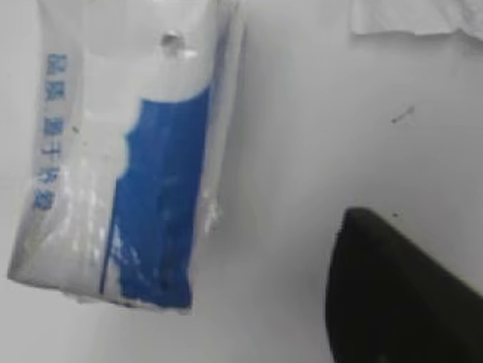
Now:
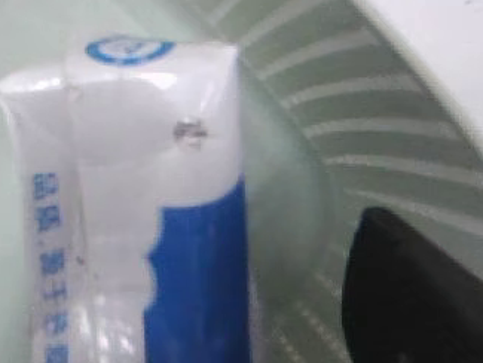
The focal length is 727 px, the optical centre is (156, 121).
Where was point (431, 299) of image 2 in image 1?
on the gripper
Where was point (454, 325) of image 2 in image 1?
on the gripper
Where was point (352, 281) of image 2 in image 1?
on the gripper
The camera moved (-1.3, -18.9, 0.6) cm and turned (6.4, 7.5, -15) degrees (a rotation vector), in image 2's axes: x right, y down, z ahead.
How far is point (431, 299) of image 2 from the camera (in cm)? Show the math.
Same point in image 1: it moves with the camera, so can't triangulate
Estimated depth: about 9.1 cm
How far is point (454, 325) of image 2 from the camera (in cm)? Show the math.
Same point in image 1: it moves with the camera, so can't triangulate
Estimated depth: about 8.5 cm
